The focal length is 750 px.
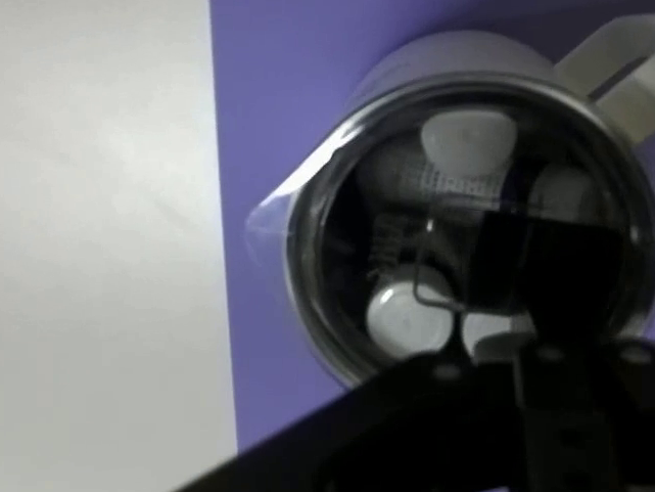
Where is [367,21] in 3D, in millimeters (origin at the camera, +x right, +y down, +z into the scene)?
(13, -74, 247)

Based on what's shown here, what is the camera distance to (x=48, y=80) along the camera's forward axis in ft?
0.89

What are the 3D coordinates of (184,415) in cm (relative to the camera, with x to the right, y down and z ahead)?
(-5.7, 6.9, 31.5)

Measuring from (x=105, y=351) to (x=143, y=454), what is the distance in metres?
0.05

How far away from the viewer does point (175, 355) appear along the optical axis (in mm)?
304

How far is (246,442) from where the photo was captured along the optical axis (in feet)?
1.03

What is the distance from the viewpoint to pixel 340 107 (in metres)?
0.26

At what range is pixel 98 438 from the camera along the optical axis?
12.75 inches

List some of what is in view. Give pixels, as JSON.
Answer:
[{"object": "clear lip", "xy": [285, 199]}]

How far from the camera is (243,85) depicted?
26.1cm

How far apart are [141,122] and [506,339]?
0.17 m

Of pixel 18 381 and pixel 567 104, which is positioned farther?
pixel 18 381

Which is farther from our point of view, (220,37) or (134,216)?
(134,216)

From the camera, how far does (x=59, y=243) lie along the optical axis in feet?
0.96

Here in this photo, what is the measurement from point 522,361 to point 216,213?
0.577 feet

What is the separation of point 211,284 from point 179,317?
20 mm

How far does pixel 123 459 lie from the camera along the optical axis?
0.33m

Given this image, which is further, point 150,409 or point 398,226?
point 150,409
